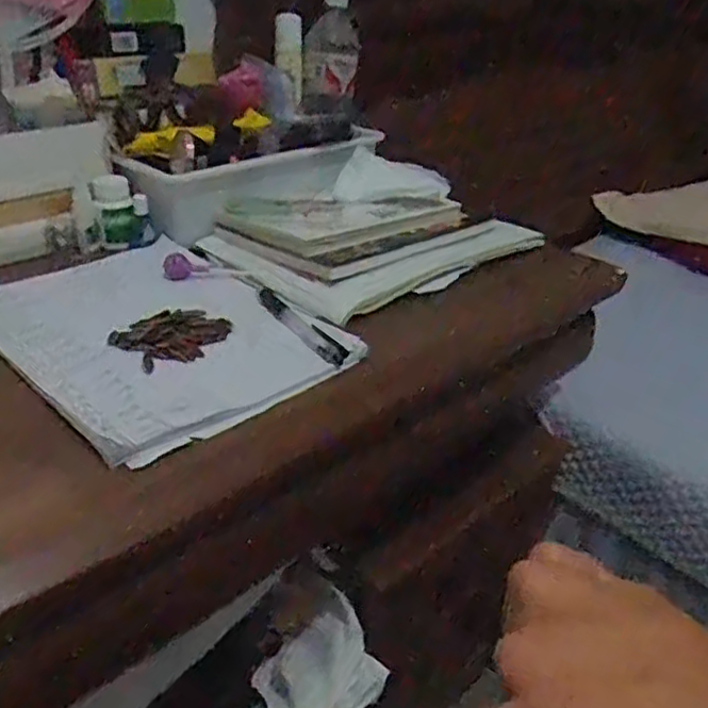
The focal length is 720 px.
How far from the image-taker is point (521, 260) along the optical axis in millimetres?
727

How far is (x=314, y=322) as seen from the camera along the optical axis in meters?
0.56

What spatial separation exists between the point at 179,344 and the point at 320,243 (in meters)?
0.17

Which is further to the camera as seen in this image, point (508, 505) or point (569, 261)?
point (508, 505)

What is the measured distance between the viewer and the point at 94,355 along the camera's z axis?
52.0 cm

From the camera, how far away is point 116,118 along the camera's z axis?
721 millimetres

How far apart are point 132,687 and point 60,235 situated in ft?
1.36

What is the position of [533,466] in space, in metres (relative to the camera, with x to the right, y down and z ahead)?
(0.210, 0.131, 0.849)

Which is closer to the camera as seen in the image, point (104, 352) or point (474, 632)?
point (104, 352)

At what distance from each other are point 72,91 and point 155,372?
36.9cm

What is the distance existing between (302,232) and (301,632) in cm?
36.2

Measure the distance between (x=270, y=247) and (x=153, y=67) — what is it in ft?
0.91

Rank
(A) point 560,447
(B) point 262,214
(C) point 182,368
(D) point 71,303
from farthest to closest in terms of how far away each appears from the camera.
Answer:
(A) point 560,447, (B) point 262,214, (D) point 71,303, (C) point 182,368

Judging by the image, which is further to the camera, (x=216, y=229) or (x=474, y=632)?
(x=474, y=632)

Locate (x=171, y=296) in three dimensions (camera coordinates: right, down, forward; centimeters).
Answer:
(-15.7, -5.0, 61.3)

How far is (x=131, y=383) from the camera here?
0.49 metres

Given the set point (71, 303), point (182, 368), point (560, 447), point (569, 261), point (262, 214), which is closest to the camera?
point (182, 368)

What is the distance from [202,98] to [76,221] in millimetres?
202

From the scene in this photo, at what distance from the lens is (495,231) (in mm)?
737

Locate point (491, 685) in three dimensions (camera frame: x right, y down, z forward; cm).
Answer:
(15.8, 38.2, 84.3)

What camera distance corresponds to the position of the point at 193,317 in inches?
22.24

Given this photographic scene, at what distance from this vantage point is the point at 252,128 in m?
0.78

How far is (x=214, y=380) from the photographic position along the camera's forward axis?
1.633ft
